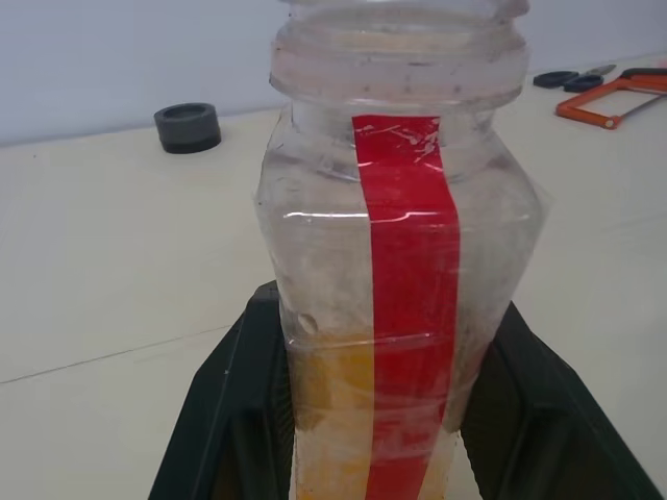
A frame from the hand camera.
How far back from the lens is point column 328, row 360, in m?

Point column 328, row 360 is at a depth of 0.063 m.

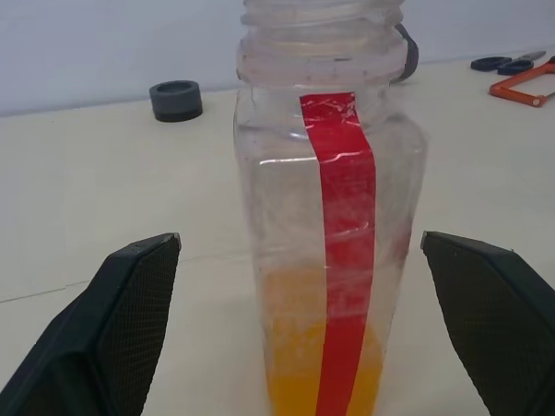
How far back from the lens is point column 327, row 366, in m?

Point column 327, row 366 is at a depth of 0.106 m.

